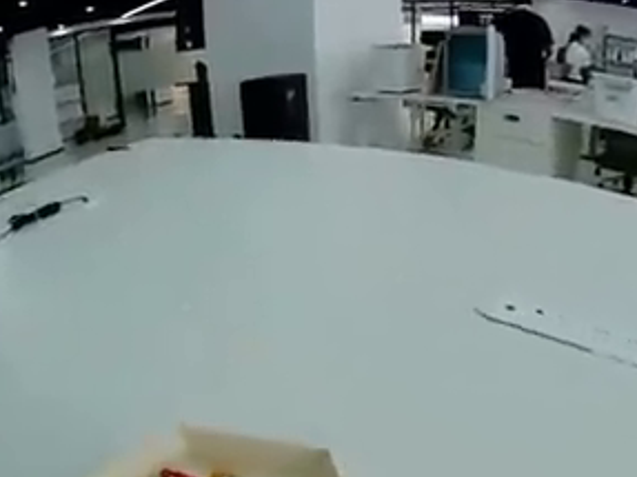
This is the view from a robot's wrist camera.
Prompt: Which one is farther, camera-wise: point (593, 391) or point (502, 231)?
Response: Point (502, 231)

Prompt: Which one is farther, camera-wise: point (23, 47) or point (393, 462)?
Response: Point (23, 47)

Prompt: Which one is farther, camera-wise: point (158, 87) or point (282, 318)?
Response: Point (158, 87)

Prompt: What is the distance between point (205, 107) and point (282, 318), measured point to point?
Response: 136.8 inches

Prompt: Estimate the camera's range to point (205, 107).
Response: 143.4 inches

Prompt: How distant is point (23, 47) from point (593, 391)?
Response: 327.9 inches

